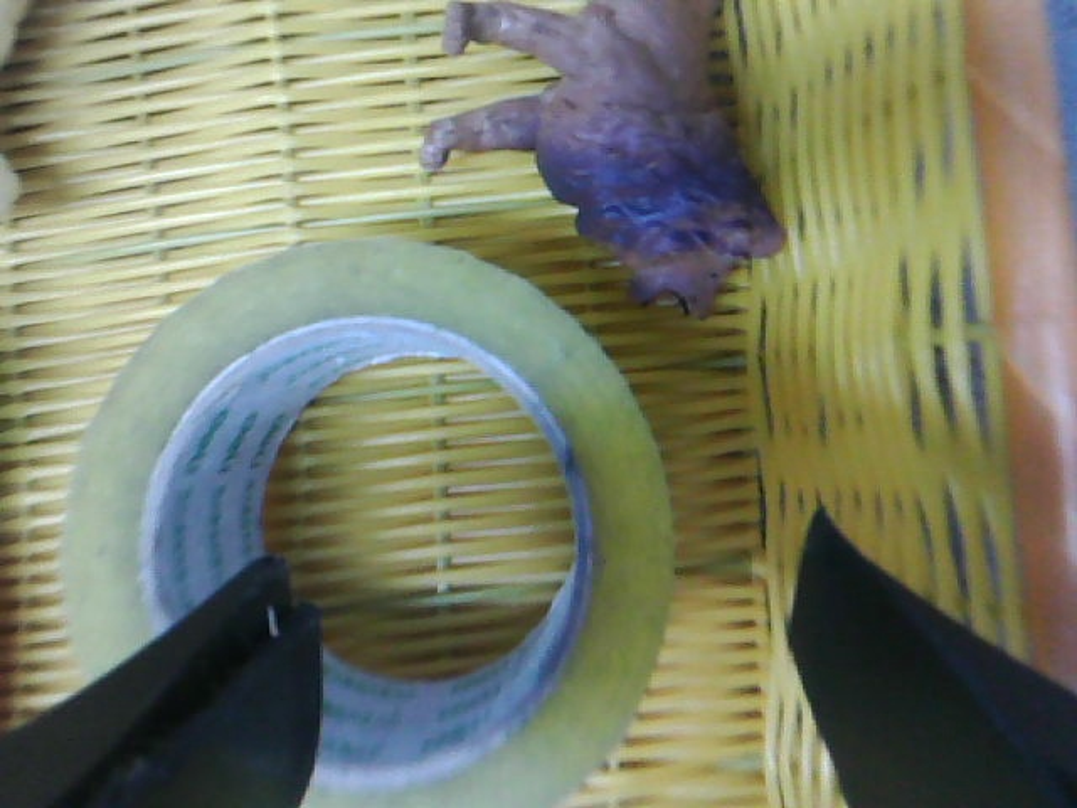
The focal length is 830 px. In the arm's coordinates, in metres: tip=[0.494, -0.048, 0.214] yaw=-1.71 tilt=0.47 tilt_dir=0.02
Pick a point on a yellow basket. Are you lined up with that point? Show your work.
Yellow basket: pixel (880, 377)
Where the gripper would land: (567, 580)
Error right in the picture ≈ 0.061 m
Error up in the picture ≈ 0.036 m
Picture right, in the arm's axes = (cos(yaw), sin(yaw)) = (cos(-1.71), sin(-1.71)) = (-0.139, -0.990)
Picture up, in the arm's axes = (-sin(yaw), cos(yaw)) = (0.990, -0.139)
Move = error right × picture right + error up × picture up = 0.061 × (-0.139, -0.990) + 0.036 × (0.990, -0.139) = (0.027, -0.065) m
New position = tip + move = (0.494, -0.048) + (0.027, -0.065) = (0.521, -0.113) m
Distance to move = √(0.027² + (-0.065)²) = 0.070 m
Lined up (within 0.02 m)? 0.070 ≥ 0.02, so no
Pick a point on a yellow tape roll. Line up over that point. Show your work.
Yellow tape roll: pixel (180, 445)
Where the gripper would land: (567, 580)
Error right in the picture ≈ -0.071 m
Error up in the picture ≈ 0.025 m
Picture right, in the arm's axes = (cos(yaw), sin(yaw)) = (cos(-1.71), sin(-1.71)) = (-0.139, -0.990)
Picture up, in the arm's axes = (-sin(yaw), cos(yaw)) = (0.990, -0.139)
Move = error right × picture right + error up × picture up = -0.071 × (-0.139, -0.990) + 0.025 × (0.990, -0.139) = (0.035, 0.067) m
New position = tip + move = (0.494, -0.048) + (0.035, 0.067) = (0.529, 0.019) m
Distance to move = √(0.035² + 0.067²) = 0.076 m
Lined up before moving (within 0.02 m)? 0.076 ≥ 0.02, so no
